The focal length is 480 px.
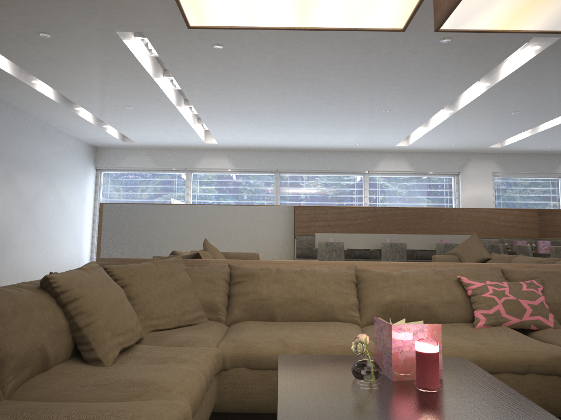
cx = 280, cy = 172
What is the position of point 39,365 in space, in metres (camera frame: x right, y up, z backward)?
(-0.72, -0.58, -1.45)

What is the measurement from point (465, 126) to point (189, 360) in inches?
257

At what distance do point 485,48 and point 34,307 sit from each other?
4090 mm

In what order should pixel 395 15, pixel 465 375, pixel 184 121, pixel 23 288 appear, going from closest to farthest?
pixel 465 375 < pixel 23 288 < pixel 395 15 < pixel 184 121

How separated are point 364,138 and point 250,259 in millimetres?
5766

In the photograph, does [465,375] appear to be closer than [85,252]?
Yes

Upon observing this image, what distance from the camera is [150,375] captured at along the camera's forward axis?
4.76ft

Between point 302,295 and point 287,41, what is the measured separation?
2.48 m

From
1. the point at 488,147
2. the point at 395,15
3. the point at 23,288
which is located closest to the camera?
the point at 23,288

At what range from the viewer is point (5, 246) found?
6391mm

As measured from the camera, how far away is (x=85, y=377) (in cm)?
146

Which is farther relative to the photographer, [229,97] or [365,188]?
[365,188]

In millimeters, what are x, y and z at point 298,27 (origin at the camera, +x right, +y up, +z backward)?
(92, 754, -2515)

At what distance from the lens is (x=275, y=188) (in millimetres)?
9494

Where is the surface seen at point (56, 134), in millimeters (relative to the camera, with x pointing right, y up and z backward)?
(-3603, 598, -7779)

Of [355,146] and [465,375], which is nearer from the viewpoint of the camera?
[465,375]

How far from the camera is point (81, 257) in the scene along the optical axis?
8.83m

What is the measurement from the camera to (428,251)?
9.29 ft

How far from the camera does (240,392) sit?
6.28ft

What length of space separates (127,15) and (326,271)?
2.53 m

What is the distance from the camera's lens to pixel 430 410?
1.17 meters

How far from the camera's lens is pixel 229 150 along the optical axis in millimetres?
9462

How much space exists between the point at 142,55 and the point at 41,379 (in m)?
3.90
